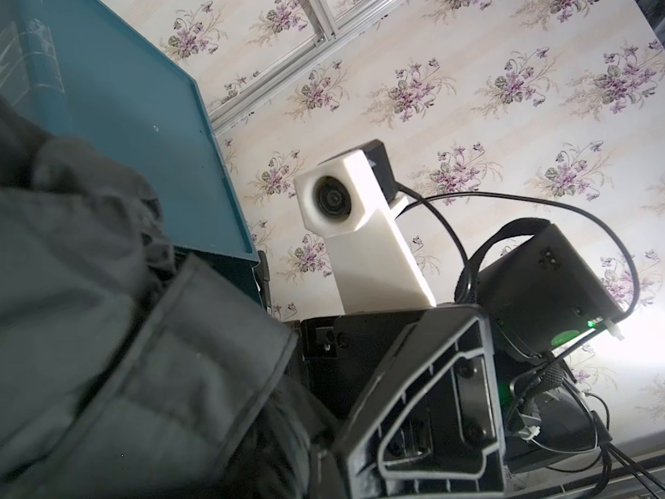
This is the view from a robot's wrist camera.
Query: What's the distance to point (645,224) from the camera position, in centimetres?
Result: 77.6cm
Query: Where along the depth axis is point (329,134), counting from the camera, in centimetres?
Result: 93.4cm
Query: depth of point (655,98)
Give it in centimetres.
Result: 77.9cm
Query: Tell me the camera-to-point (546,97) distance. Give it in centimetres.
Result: 82.6cm
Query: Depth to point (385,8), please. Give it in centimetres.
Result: 89.6cm
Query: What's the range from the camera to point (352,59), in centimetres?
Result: 92.4cm
